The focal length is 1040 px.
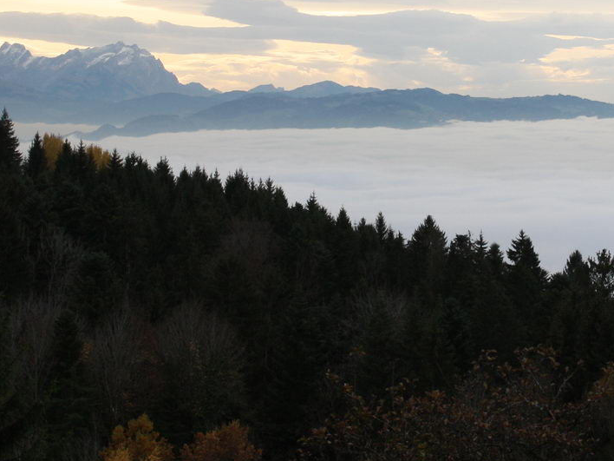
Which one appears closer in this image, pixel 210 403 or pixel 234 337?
pixel 210 403

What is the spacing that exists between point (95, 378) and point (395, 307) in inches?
844

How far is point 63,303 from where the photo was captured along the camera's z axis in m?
59.4

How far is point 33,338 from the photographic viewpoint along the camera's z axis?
158 ft

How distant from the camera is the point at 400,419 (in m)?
11.4

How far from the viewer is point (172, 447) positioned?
43578 millimetres

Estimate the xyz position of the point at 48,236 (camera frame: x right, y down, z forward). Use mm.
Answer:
(-15563, 291, 67865)

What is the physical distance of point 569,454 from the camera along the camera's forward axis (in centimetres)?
1061

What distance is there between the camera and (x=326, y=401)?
47.3 m

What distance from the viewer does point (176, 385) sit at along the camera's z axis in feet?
148

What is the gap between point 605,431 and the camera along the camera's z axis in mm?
43171

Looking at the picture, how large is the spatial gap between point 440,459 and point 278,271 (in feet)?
200

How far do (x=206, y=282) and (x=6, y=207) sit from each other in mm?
12280

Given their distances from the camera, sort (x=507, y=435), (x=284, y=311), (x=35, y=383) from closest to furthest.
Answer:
(x=507, y=435), (x=35, y=383), (x=284, y=311)

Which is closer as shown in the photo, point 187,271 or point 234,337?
point 234,337

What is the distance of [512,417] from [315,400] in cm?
3727

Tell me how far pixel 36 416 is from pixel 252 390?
3537 centimetres

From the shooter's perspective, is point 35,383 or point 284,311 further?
point 284,311

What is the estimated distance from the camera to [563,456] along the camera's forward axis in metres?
10.6

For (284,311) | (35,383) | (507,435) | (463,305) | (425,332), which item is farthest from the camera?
(463,305)

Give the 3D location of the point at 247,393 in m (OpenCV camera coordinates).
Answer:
(-2.72, 7.93, 52.55)

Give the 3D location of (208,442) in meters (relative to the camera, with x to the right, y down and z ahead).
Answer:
(-3.47, 7.78, 40.11)

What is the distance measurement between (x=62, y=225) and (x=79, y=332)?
102 ft
